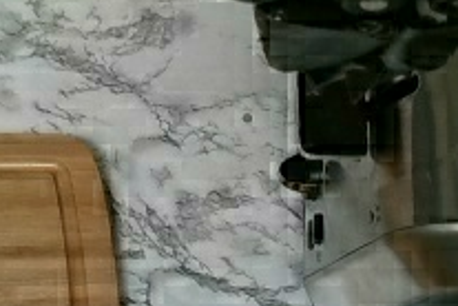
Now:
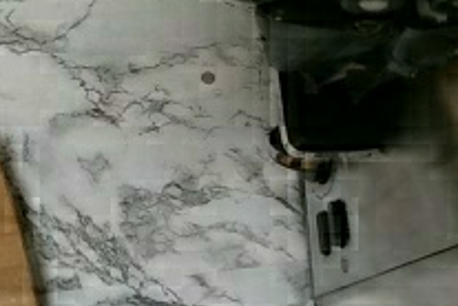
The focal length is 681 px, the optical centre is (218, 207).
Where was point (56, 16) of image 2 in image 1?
[144, 68]
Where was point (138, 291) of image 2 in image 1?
[183, 264]
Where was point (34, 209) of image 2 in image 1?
[117, 201]
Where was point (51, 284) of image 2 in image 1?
[125, 254]
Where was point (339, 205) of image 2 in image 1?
[319, 216]
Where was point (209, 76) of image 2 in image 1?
[248, 117]
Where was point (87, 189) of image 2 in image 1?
[154, 191]
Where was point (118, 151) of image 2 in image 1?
[178, 166]
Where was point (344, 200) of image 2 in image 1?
[322, 213]
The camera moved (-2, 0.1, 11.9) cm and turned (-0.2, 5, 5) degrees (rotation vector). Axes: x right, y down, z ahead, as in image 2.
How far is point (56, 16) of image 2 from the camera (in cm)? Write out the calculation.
In image 1: (144, 68)
Lens distortion: small
With the camera's turn undone = (144, 68) rotated by (0.2, -5, -5) degrees = (71, 73)
Shift in y = 73 - 16 = 57 px
Pixels from centre = 73 - 207 = -134 px
Depth = (focal length * move down - pixels from centre * move ahead) / shift = (681 * 0.1 - (-134) * 11.9) / 57 = (68.1 - (-1594.6)) / 57 = 1662.7 / 57 = 29.2 cm
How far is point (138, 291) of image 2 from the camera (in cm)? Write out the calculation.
In image 1: (183, 264)
Lens distortion: small
With the camera's turn undone = (183, 264) rotated by (0.2, -5, -5) degrees = (128, 268)
Shift in y = 268 - 291 = -23 px
Pixels from centre = 268 - 207 = 61 px
Depth = (focal length * move down - pixels from centre * move ahead) / shift = (681 * 0.1 - 61 * 11.9) / (-23) = (68.1 - 725.9) / (-23) = -657.8 / (-23) = 28.6 cm
